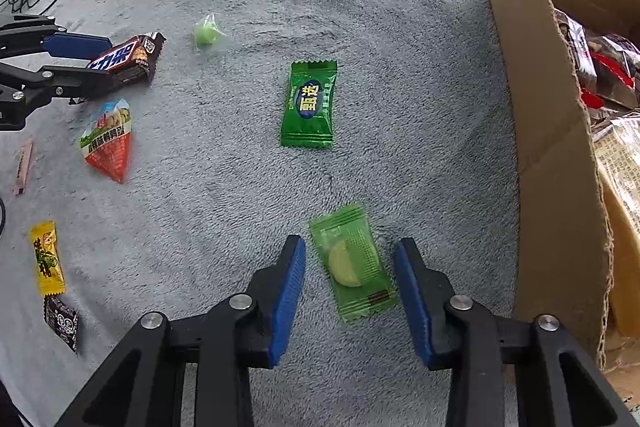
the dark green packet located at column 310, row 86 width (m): 0.023
